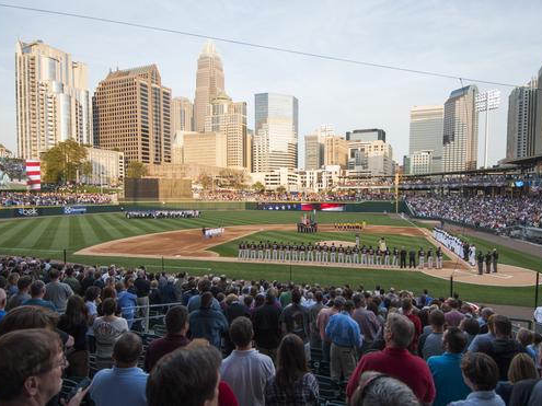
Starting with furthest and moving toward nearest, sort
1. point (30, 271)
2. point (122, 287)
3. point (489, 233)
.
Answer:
1. point (489, 233)
2. point (30, 271)
3. point (122, 287)

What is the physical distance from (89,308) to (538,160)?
61.9m

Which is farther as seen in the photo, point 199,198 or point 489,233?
point 199,198

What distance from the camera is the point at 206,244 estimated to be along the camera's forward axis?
103ft

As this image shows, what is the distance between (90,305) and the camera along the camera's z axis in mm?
7719

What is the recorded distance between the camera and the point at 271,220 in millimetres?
53449

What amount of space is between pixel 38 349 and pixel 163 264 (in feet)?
66.8

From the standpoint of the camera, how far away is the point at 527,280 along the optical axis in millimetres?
19670

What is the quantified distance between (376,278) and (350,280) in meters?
1.54

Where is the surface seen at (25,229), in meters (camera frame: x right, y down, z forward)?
(-24.22, 2.61, 38.82)

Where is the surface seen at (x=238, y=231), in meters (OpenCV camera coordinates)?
(-3.38, 2.96, 40.18)

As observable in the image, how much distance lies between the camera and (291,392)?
3.30m

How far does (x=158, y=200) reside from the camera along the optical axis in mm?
66873

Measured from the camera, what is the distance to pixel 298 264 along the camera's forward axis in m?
24.1

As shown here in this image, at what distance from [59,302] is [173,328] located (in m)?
6.12

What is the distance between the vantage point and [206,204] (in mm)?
71210

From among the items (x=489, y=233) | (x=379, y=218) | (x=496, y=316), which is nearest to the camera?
(x=496, y=316)

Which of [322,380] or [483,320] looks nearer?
[322,380]

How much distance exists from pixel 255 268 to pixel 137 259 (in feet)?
26.4

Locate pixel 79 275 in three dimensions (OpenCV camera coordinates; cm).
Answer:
(-668, 253, 1367)

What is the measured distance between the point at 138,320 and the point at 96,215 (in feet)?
175

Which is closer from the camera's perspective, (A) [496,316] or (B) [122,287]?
(A) [496,316]

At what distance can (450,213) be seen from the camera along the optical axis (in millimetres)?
52323
